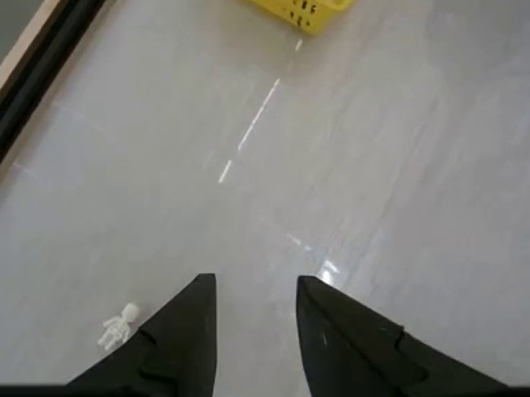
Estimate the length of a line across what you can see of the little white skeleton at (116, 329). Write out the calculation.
Actual span ≈ 3.3 cm
Edges: (108, 350), (126, 305)
Span in pixels = √((126 - 108)² + (350 - 305)²) = 48 px
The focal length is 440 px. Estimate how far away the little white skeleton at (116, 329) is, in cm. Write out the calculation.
Distance = focal length × actual span / span in pixels = 440 × 3.3 / 48 = 30.2 cm
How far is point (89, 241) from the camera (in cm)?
31.7
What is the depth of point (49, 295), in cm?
31.0
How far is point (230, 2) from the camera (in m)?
0.351
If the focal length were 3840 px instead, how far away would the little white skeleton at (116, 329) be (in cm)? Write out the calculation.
Distance = focal length × actual span / span in pixels = 3840 × 3.3 / 48 = 264.0 cm
